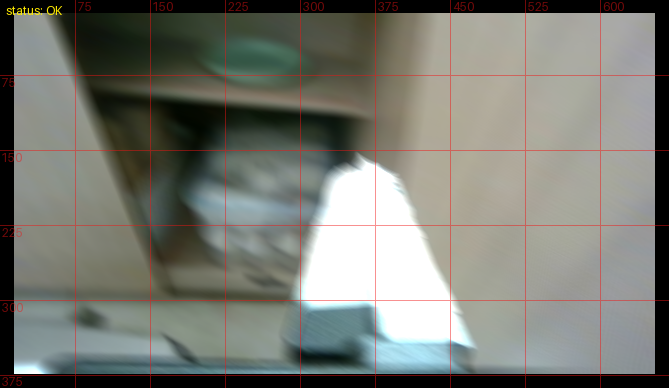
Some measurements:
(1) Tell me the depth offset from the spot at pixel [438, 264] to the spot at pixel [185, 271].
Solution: Around 43.6 cm deeper.
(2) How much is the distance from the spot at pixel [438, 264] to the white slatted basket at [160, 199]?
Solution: Estimated: 67.1 cm.
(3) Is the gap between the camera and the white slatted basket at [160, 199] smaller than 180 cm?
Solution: Yes
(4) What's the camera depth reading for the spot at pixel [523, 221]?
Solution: 18.4 cm or so.
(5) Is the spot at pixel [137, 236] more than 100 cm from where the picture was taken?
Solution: No
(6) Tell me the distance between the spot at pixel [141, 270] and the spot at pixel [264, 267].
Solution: Around 25.6 cm.
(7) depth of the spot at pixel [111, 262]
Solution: That's 64.8 cm.
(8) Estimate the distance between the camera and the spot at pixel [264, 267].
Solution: About 75.7 cm from the camera.
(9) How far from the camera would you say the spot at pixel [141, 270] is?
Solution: I'd say 66.9 cm.
